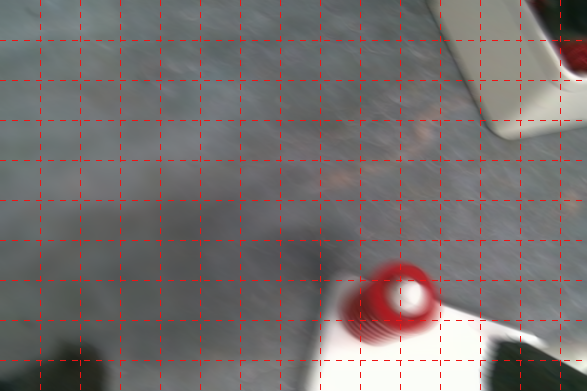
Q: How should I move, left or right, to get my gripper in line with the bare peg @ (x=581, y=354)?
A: right
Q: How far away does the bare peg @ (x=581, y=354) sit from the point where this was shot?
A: 166 millimeters
